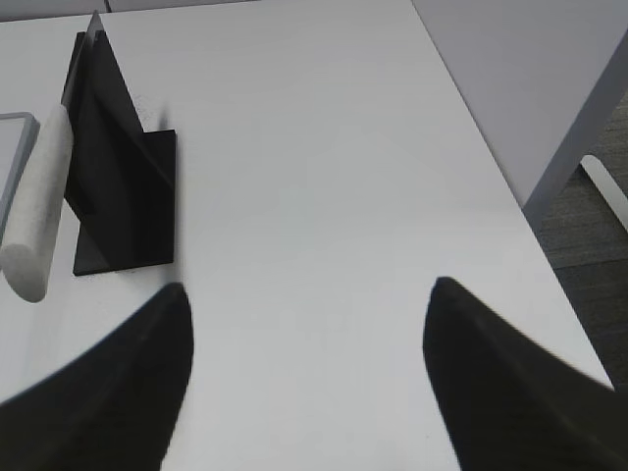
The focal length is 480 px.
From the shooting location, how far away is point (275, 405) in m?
0.336

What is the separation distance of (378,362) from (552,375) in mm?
289

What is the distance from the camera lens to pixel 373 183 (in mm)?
454

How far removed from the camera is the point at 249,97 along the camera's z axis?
1.728 feet

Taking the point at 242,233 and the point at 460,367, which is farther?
the point at 242,233

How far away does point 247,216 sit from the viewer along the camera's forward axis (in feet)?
1.418

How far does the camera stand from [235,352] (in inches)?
14.11

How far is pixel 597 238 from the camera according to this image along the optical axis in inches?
47.17

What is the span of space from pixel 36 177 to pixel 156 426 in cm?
22.0

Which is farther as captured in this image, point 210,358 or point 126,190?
point 126,190

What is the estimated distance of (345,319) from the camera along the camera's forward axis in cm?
37.4

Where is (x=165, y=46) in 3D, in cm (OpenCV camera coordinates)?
(-18.1, -20.5, 58.3)

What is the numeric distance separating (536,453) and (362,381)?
0.286 metres

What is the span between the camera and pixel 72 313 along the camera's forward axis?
1.242 feet

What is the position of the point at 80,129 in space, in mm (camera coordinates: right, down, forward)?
(-155, -58, 320)

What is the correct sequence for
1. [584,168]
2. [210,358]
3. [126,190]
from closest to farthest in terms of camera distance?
[210,358] < [126,190] < [584,168]

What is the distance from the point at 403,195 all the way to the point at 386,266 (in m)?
0.078

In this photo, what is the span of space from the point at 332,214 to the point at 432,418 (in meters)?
0.185

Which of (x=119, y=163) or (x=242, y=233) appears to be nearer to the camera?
(x=119, y=163)

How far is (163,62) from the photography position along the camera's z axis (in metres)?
0.565

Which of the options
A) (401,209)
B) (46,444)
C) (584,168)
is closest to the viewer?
(46,444)

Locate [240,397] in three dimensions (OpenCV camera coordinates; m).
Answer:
(-0.052, 0.127, 0.339)

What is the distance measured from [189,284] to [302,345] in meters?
0.107
